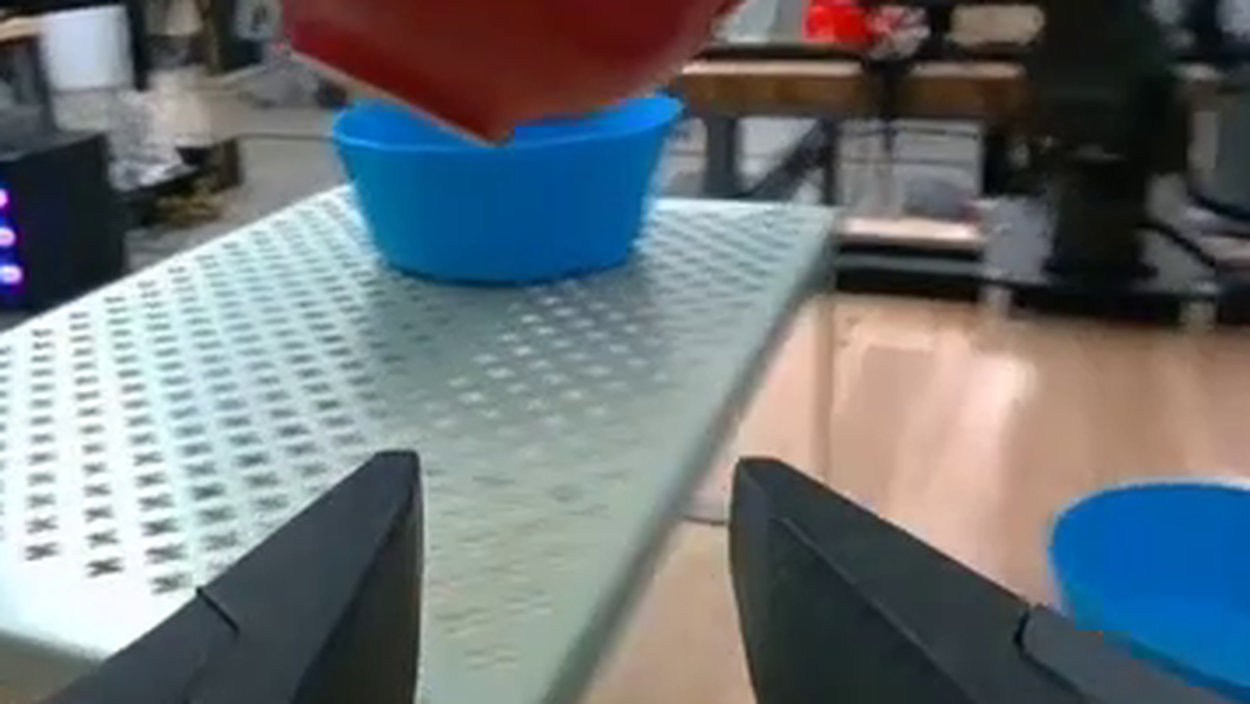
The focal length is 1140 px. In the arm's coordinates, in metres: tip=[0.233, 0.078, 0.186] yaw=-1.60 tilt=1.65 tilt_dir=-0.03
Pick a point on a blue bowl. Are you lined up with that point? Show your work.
Blue bowl: pixel (512, 215)
Spot straight below the gripper: below the image
Error right in the image ≈ -0.005 m
Error up in the image ≈ 0.255 m
Image right, in the arm's axes = (cos(yaw), sin(yaw)) = (cos(-1.60), sin(-1.60)) = (-0.029, -1.000)
Image up, in the arm's axes = (-sin(yaw), cos(yaw)) = (1.000, -0.029)
Move = error right × image right + error up × image up = -0.005 × (-0.029, -1.000) + 0.255 × (1.000, -0.029) = (0.255, -0.002) m
Target = tip + move = (0.233, 0.078) + (0.255, -0.002) = (0.488, 0.076) m
Distance to move = √(0.255² + (-0.002)²) = 0.255 m
Lined up (within 0.02 m)? 0.255 ≥ 0.02, so no
